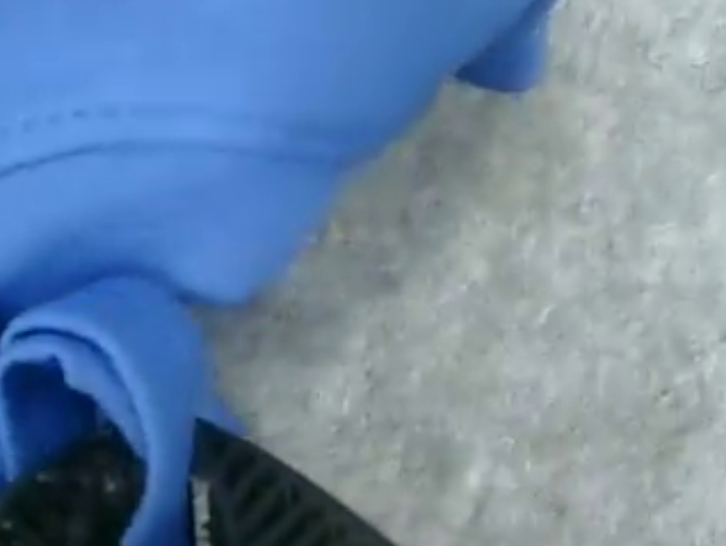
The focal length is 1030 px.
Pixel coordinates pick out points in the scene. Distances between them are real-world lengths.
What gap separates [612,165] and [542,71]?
1.9cm

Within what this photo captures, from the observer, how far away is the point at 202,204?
123 millimetres

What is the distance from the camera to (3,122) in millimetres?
120

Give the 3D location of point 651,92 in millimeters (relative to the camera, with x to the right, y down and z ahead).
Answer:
(44, -27, 167)

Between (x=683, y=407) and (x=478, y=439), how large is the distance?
1.43 inches

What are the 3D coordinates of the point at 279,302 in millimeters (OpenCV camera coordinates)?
(-11, 4, 140)

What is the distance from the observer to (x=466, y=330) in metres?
0.152

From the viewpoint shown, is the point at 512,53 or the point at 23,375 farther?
the point at 512,53

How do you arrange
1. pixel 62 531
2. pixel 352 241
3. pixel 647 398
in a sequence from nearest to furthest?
pixel 62 531 → pixel 352 241 → pixel 647 398

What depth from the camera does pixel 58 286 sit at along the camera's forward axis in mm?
123

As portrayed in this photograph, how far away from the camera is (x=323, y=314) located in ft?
0.468

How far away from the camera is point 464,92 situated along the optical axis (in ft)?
0.506

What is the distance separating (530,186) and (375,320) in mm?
32

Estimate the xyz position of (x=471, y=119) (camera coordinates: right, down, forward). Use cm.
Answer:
(1.5, -2.2, 15.4)

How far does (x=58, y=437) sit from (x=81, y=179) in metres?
0.031

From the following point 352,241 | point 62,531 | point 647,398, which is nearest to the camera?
point 62,531

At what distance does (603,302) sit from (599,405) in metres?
0.016

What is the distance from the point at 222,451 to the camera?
0.395 feet

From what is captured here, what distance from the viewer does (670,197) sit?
16.8 centimetres

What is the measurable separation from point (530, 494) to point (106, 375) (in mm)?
72

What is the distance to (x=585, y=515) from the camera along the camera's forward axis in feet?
0.524

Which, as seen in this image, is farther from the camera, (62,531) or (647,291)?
(647,291)
